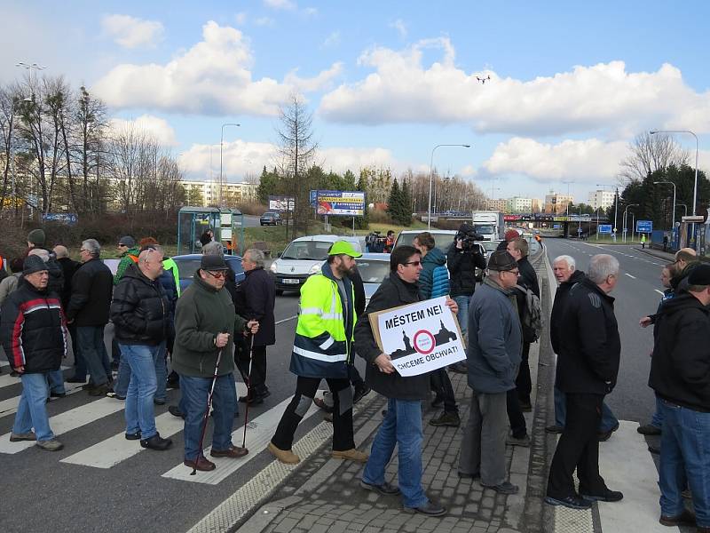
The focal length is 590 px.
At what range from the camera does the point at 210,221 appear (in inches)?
1169

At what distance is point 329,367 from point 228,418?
42.3 inches

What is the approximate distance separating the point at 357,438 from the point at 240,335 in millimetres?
1877

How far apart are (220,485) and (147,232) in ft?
117

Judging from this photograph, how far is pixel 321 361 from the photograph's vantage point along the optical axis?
5043mm

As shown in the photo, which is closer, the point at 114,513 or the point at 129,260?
the point at 114,513

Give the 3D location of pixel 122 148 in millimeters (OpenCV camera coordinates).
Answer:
(-17944, -9092, 46000)

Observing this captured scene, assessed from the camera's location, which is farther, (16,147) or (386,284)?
(16,147)

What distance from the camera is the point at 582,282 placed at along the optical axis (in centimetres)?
441

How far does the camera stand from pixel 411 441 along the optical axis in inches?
168

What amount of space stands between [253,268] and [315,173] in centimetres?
4567

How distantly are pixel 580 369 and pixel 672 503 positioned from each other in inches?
44.3

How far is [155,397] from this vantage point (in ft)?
23.8

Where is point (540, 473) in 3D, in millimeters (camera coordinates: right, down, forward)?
(1619, 1796, 5180)

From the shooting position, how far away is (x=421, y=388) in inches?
168

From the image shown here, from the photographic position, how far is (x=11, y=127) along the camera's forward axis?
3200 cm

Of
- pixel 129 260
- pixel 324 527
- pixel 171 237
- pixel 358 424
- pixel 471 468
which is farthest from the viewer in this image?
pixel 171 237

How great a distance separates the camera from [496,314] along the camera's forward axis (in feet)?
14.7

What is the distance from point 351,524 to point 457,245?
14.7 feet

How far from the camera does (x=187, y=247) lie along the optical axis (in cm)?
2998

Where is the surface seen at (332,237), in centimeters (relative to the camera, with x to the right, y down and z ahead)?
(-75, -96, 1981)

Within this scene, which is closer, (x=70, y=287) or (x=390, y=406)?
(x=390, y=406)

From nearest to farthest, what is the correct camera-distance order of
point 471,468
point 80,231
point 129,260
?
1. point 471,468
2. point 129,260
3. point 80,231
